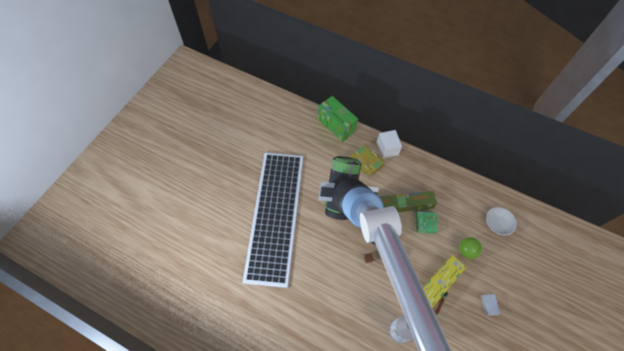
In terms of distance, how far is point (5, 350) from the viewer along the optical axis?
193.5cm

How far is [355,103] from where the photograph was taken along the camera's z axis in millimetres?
1741

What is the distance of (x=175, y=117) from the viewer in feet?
4.708

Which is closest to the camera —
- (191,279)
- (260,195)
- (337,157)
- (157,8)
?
(337,157)

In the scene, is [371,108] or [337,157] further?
[371,108]

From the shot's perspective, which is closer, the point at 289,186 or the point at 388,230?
the point at 388,230

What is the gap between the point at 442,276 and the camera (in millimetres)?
1155

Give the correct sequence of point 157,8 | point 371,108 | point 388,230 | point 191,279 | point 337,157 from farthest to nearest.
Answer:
point 371,108 > point 157,8 > point 191,279 > point 337,157 > point 388,230

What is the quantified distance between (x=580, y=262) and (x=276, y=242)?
35.99 inches

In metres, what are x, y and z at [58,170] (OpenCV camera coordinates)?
(-0.814, -0.017, 1.304)

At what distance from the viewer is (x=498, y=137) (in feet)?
4.908

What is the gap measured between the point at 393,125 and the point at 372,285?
0.793 m

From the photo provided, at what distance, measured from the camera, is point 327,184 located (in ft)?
2.794

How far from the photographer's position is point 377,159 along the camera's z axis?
133.8cm

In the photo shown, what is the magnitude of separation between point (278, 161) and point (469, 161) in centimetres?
83.9

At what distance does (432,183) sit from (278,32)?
843 mm

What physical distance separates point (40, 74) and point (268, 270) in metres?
0.824

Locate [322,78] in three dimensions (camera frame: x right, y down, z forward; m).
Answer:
(0.045, -0.408, 1.710)

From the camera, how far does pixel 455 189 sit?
132.6 cm

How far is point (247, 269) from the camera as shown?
3.868 ft

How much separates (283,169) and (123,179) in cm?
52.0

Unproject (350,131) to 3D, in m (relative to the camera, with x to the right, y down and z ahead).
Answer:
(0.131, -0.150, 1.380)
